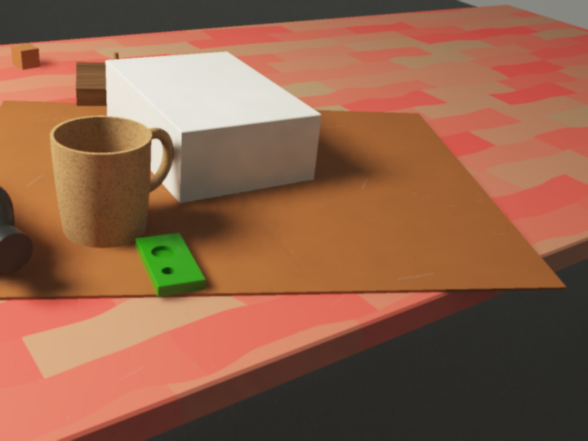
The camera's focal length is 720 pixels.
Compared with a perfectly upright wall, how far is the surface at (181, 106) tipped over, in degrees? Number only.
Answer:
90
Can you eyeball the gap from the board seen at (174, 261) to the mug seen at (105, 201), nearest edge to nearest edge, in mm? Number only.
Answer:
8
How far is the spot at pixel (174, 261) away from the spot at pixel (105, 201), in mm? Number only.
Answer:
69
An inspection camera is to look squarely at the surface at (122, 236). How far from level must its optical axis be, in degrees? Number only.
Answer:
6
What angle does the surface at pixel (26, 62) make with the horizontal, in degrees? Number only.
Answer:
89
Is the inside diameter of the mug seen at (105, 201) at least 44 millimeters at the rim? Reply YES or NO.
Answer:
YES
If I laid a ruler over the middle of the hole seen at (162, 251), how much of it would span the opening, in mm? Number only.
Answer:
18
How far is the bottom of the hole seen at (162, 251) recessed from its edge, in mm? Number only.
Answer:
4
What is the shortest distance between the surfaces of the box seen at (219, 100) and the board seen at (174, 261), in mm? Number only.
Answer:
66
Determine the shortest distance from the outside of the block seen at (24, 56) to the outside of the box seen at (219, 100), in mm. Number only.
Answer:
207
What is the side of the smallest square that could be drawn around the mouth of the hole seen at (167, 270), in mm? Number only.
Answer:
10
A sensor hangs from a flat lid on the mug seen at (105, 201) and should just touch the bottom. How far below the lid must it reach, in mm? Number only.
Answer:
79
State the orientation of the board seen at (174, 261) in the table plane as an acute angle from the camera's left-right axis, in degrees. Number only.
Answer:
66
